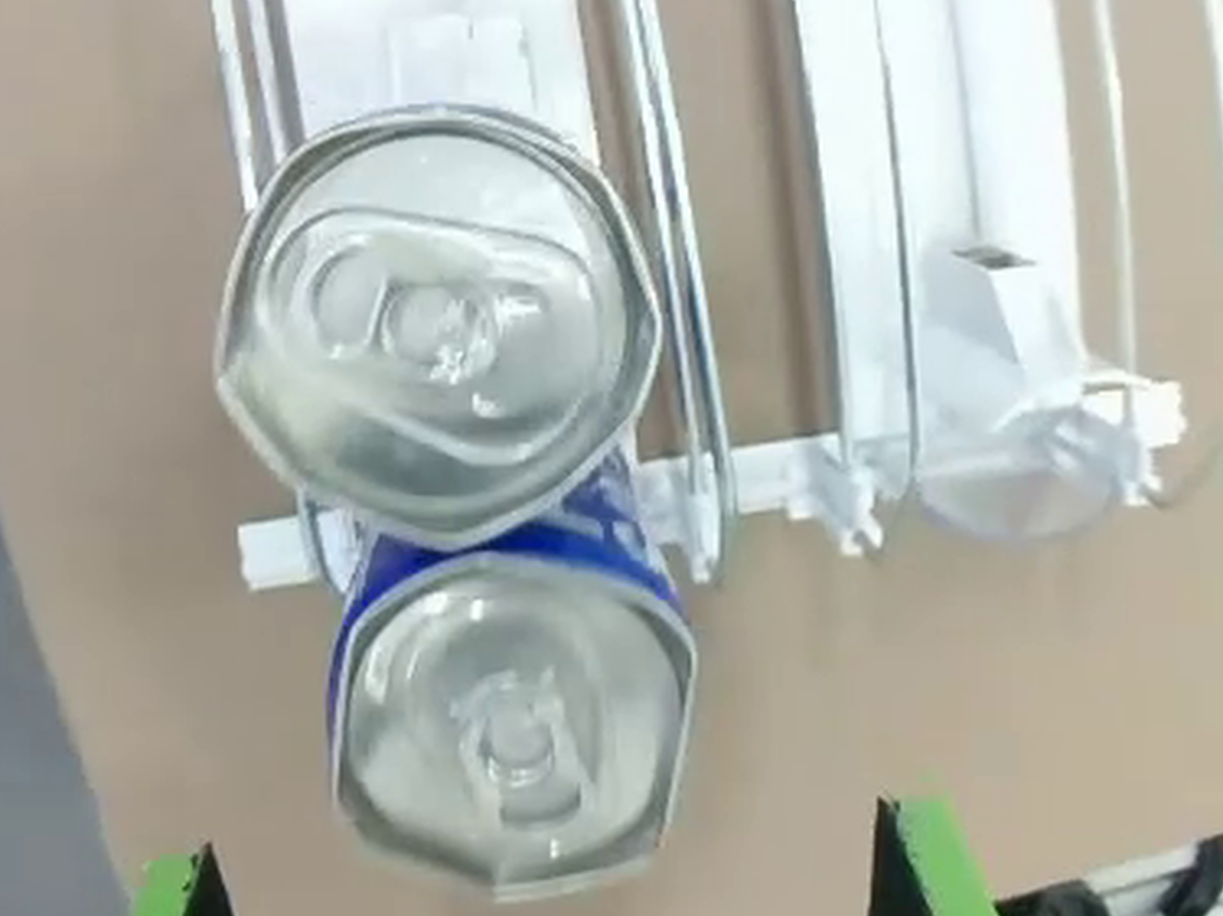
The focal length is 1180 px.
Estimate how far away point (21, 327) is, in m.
0.271
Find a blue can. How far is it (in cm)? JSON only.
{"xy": [510, 705], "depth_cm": 15.1}
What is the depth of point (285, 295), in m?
0.132
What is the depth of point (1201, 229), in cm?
27.0
